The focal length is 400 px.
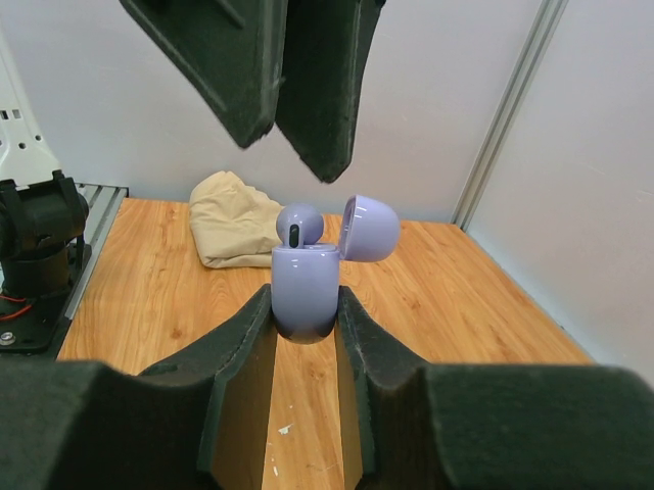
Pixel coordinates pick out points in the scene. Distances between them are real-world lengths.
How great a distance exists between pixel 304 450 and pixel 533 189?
64.3 cm

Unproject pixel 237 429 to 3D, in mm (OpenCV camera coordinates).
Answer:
(-17, 36, 76)

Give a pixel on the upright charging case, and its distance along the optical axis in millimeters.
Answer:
(304,287), 110 millimeters

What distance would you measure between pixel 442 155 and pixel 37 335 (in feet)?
2.532

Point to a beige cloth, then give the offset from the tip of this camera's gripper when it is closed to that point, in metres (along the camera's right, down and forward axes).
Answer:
(229, 229), offset (-0.149, -0.041, 0.507)

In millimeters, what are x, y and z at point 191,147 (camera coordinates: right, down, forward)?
(-244, -175, 732)

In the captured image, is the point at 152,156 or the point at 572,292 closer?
the point at 572,292

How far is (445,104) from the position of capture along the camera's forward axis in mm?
799

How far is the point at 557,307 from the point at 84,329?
0.729 metres

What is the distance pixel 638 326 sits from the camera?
565 mm

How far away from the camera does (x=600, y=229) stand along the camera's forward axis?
0.626m

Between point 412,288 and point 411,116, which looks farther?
point 411,116

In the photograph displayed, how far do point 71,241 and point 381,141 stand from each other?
576 millimetres

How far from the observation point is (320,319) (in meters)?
0.113

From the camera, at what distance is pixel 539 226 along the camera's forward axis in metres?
0.744

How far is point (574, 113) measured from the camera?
2.230 feet

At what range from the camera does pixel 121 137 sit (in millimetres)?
695

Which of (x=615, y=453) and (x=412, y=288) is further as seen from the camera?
(x=412, y=288)

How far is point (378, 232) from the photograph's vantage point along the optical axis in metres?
0.117
